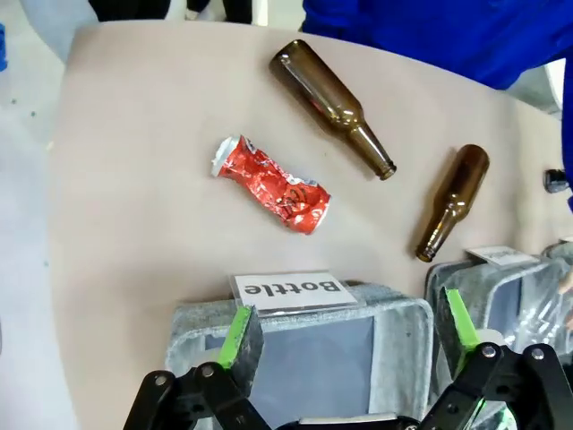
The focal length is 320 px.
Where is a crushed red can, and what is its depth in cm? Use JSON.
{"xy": [297, 201], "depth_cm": 32.7}
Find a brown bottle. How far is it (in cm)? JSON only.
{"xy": [297, 66], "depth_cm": 32.6}
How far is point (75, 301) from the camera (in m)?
0.285
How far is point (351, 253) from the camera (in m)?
0.390
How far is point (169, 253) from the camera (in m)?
0.323
